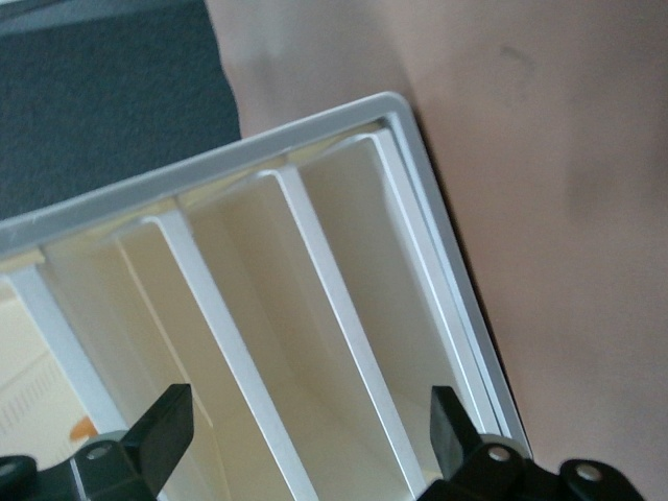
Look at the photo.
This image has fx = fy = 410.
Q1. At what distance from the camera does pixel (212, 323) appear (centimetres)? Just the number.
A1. 20.7

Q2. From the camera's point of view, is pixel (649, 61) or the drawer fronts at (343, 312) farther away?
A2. drawer fronts at (343, 312)

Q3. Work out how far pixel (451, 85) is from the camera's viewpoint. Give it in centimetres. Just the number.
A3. 21.8

